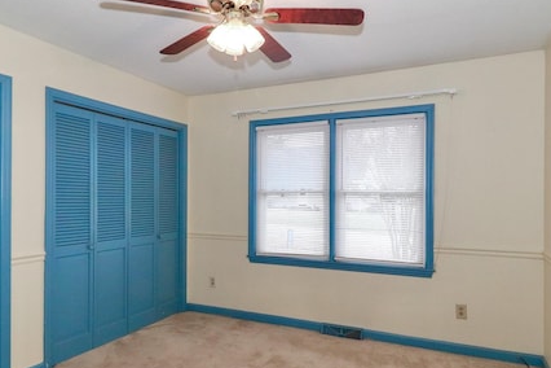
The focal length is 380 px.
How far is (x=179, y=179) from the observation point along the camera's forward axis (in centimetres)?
441

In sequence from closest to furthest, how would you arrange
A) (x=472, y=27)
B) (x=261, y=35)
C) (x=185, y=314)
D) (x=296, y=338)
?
(x=261, y=35) < (x=472, y=27) < (x=296, y=338) < (x=185, y=314)

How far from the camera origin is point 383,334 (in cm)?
353

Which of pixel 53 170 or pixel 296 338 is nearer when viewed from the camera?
pixel 53 170

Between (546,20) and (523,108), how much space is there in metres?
0.77

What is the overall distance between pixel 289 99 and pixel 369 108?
846 millimetres

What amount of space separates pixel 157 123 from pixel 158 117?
0.07 meters

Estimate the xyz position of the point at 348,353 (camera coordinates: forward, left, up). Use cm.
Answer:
(326, -63, -146)

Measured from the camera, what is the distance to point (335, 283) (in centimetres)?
376

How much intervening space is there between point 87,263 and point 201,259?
54.3 inches

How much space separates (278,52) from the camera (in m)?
2.25

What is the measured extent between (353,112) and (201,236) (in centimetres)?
221

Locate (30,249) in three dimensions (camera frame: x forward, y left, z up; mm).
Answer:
(2802, 1841, -492)

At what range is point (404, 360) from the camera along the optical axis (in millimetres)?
3119

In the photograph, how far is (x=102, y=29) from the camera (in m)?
2.71

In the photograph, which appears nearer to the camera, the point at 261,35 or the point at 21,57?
the point at 261,35

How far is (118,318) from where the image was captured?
11.7 ft

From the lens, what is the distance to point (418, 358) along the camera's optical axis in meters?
3.18

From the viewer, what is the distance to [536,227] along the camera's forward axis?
3116mm

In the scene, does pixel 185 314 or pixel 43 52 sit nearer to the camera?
pixel 43 52

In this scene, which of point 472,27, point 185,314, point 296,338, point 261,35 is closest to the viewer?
point 261,35

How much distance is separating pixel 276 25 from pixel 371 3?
645mm

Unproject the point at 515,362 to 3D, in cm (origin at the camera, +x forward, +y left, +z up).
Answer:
(309, -195, -145)
